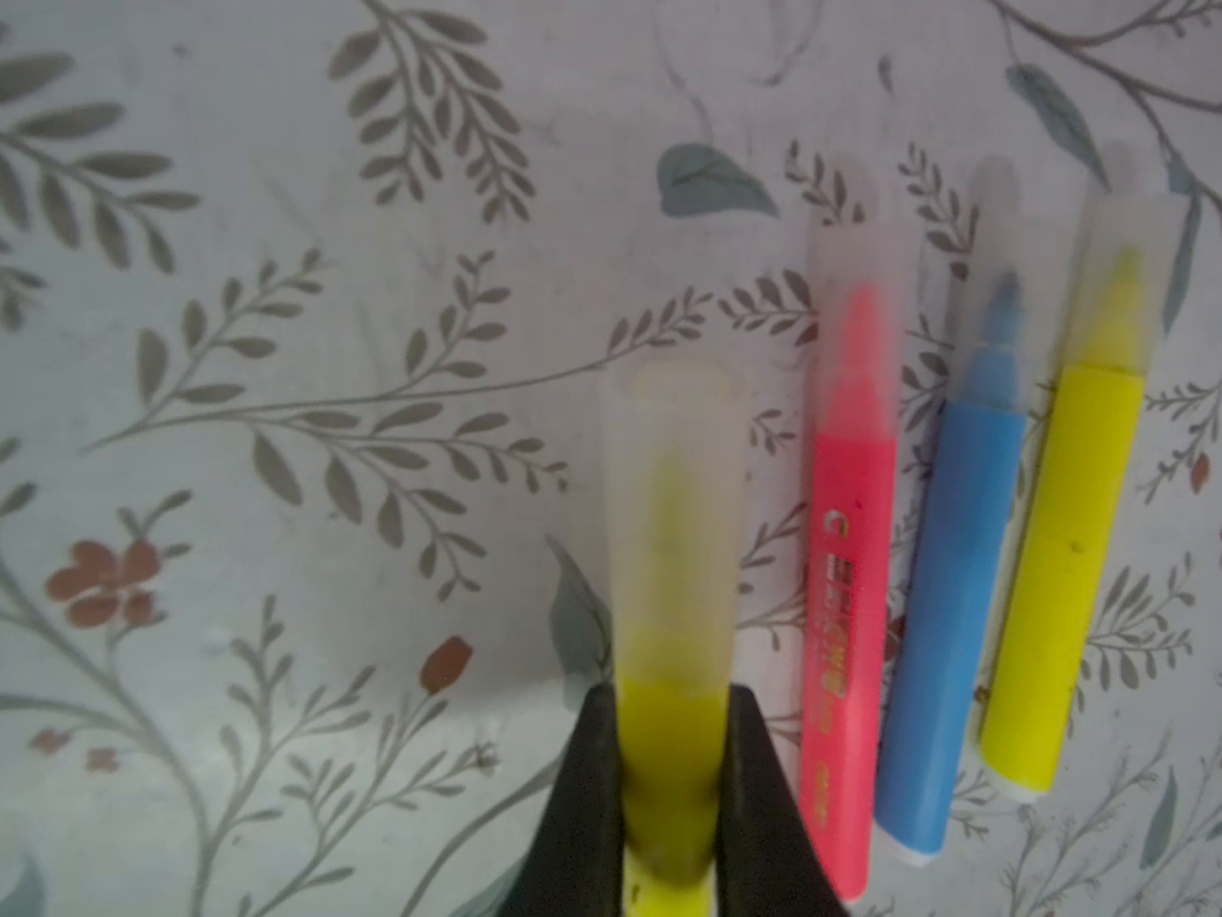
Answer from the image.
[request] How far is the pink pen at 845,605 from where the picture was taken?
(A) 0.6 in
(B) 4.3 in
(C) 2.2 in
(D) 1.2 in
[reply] B
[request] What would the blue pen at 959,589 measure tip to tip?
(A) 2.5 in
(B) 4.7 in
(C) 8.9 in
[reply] B
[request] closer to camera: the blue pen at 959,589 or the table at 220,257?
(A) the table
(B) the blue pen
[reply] A
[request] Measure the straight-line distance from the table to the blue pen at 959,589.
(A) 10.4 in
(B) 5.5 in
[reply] B
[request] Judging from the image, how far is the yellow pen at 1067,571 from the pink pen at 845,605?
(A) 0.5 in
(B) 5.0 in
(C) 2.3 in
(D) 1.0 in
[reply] C
